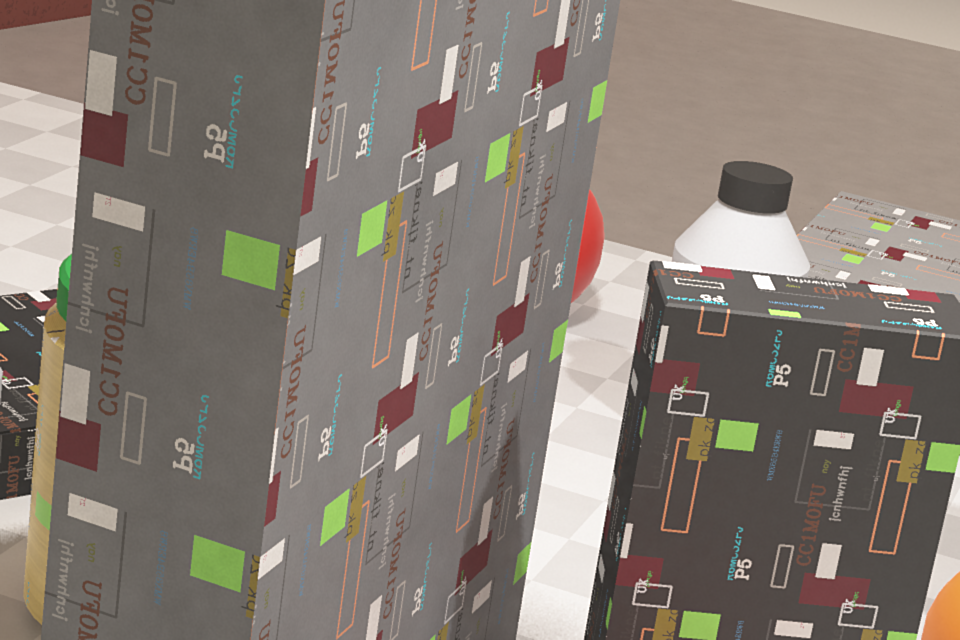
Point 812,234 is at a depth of 44.2 inches.
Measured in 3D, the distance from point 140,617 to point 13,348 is 14.2 inches.
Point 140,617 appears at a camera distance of 23.6 inches.
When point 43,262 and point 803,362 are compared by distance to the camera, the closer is point 803,362.
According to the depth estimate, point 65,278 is 29.6 inches from the camera.
